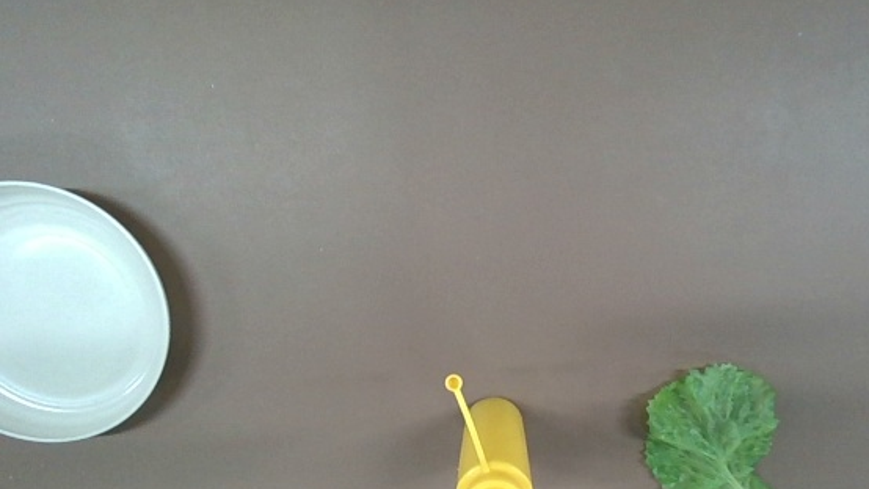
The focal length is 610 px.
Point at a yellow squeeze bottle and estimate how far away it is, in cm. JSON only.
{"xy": [493, 474], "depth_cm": 36.6}
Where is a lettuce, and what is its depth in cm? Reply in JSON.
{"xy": [712, 422], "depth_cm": 49.1}
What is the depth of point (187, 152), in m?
0.455
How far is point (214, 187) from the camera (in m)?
0.461
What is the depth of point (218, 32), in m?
0.438
